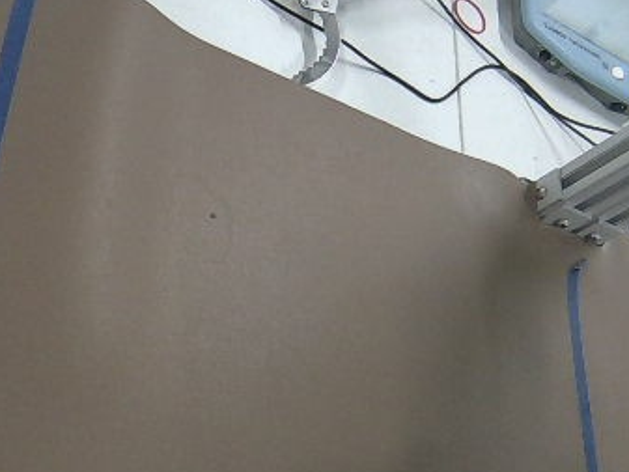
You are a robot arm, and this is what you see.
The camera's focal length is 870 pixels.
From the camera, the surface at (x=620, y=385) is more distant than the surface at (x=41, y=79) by 158 millimetres.
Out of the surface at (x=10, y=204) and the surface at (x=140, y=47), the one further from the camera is the surface at (x=140, y=47).
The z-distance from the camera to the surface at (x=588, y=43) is 949 millimetres.
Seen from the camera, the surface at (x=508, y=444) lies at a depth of 516 millimetres.
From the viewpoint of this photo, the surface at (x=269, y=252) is 478 millimetres away.
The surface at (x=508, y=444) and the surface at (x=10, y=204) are 314 millimetres apart.
